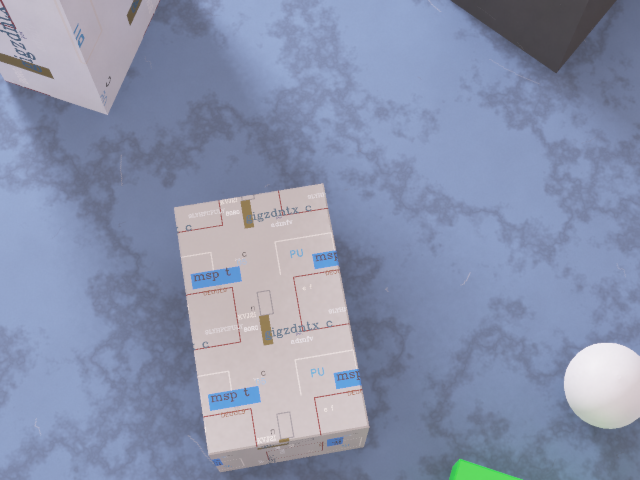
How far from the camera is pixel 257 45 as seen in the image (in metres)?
0.638

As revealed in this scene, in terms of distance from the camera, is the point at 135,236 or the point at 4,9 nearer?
the point at 4,9

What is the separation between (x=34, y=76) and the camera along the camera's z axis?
606 millimetres

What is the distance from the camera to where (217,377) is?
0.509 meters

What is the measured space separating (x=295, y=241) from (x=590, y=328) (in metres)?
0.170

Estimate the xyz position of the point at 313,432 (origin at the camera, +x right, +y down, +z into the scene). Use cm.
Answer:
(-0.3, 8.8, 50.1)

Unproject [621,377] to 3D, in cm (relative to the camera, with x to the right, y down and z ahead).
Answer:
(14.6, 6.6, 53.2)

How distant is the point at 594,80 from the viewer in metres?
0.631

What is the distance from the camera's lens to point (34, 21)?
1.765 feet

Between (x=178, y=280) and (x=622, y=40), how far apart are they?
0.291 m

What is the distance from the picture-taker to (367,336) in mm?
582

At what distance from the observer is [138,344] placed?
58.0cm

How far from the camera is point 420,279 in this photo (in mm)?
592

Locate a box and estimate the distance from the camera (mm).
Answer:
(270, 328), 517 mm

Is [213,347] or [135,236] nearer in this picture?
[213,347]

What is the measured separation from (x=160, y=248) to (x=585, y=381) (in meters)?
0.234

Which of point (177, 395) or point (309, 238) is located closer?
point (309, 238)

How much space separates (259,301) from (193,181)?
0.116 metres
